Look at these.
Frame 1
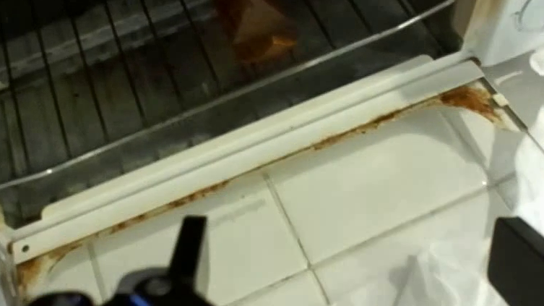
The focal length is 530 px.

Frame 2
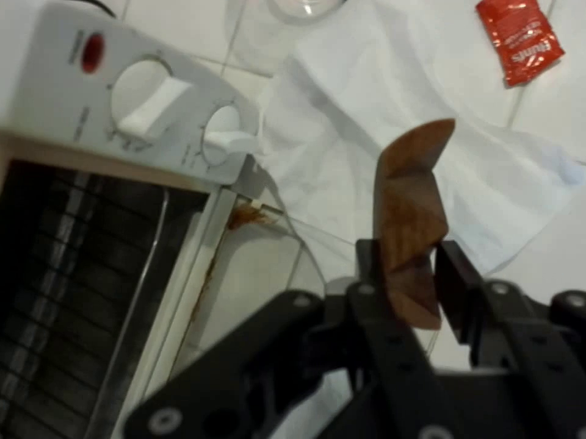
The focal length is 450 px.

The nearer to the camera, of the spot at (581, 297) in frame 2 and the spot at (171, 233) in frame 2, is the spot at (581, 297) in frame 2.
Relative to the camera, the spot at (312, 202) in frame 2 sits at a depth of 32.1 cm.
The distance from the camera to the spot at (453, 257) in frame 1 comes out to 26.4 cm.
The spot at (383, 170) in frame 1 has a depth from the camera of 31.3 cm.
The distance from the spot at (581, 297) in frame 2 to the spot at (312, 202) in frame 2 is 21.9 cm.
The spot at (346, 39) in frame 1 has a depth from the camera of 27.6 cm.
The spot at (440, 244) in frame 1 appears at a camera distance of 27.1 cm.
